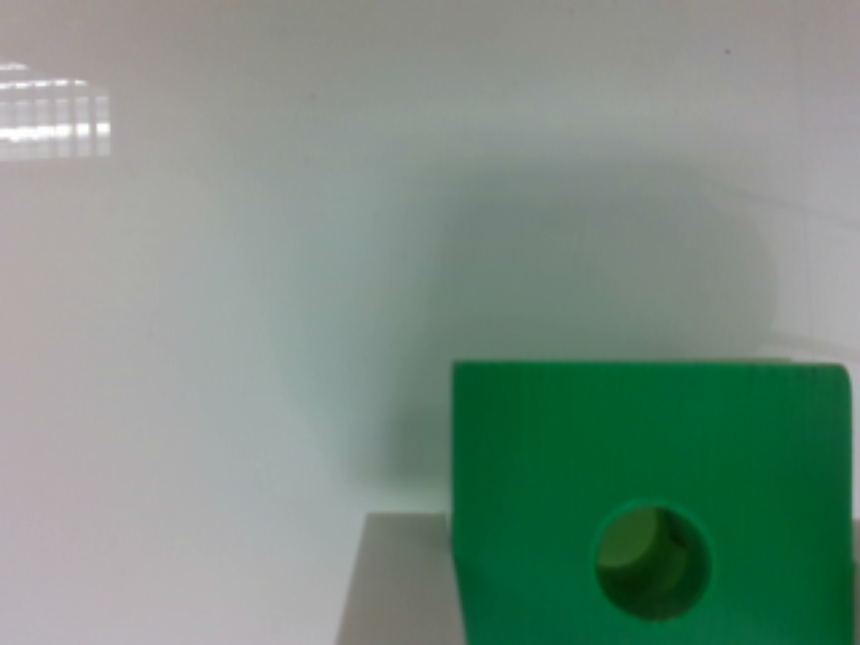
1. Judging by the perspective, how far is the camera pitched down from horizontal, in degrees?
89°
